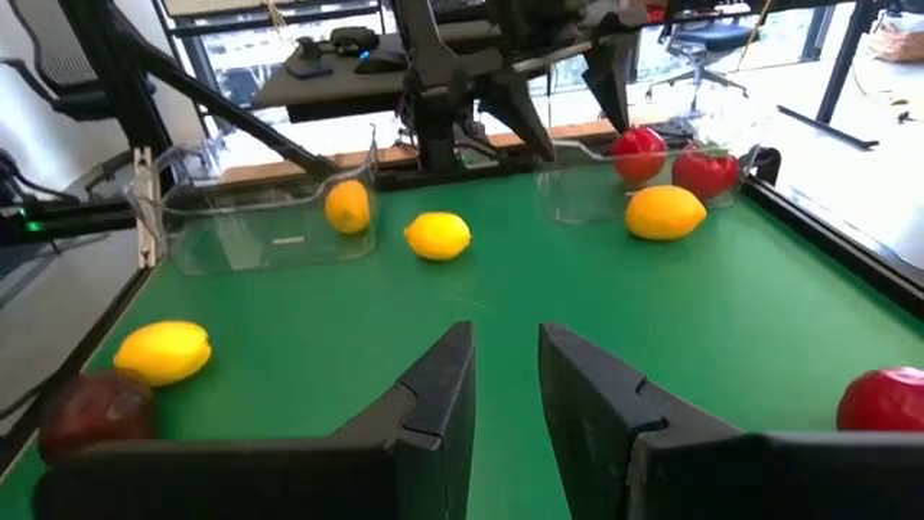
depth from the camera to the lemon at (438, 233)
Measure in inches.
The camera is 19.3in from the lemon at (438, 233).
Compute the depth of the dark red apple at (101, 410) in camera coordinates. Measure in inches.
I'd say 11.9in.
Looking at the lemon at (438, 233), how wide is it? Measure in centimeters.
Maybe 6.8cm.
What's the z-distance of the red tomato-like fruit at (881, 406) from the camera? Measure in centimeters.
Roughly 26.3cm.
